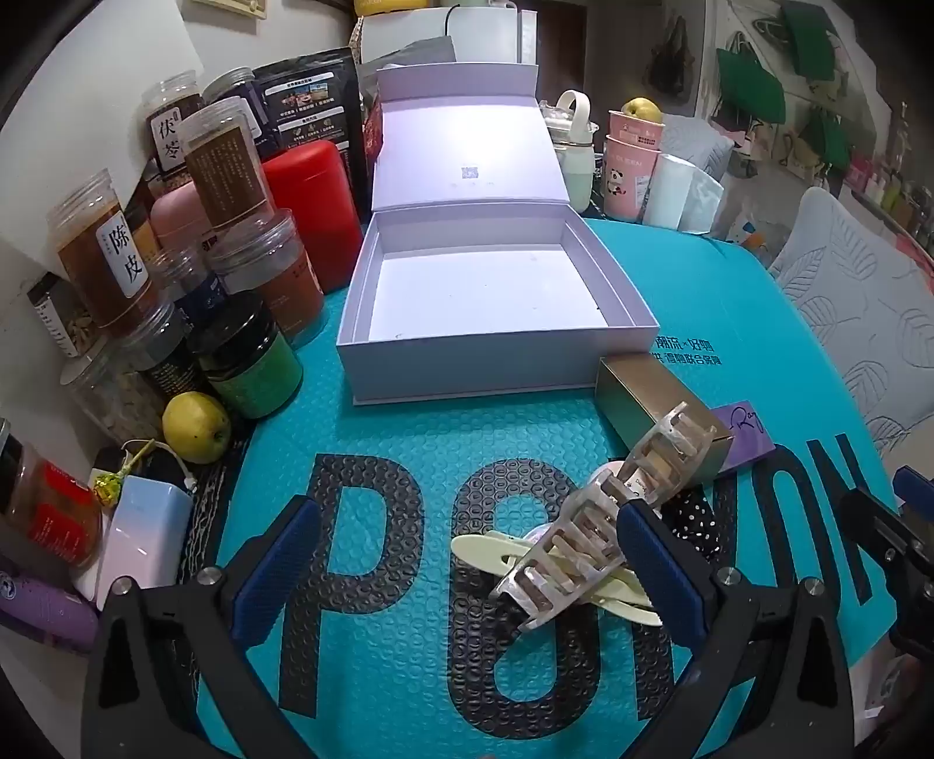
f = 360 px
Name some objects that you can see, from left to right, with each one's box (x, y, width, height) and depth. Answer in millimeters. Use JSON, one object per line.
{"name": "clear plastic jar", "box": [152, 245, 74, 87], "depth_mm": 227}
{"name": "yellow apple", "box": [162, 392, 69, 72], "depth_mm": 200}
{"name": "clear plastic jar", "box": [177, 97, 97, 136], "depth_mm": 176}
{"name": "green jar black lid", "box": [187, 291, 91, 83], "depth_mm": 203}
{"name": "clear plastic jar", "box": [209, 210, 116, 137], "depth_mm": 234}
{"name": "red plastic container", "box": [263, 140, 100, 153], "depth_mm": 259}
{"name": "lavender open box", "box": [337, 64, 321, 339], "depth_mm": 356}
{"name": "gold cardboard box", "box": [595, 353, 138, 131], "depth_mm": 201}
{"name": "pink paper cup", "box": [602, 137, 57, 85], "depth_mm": 407}
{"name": "pink paper cup", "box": [609, 110, 55, 40], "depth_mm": 362}
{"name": "black polka dot scrunchie", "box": [661, 486, 59, 79], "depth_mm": 173}
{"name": "purple card", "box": [712, 401, 63, 72], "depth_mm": 207}

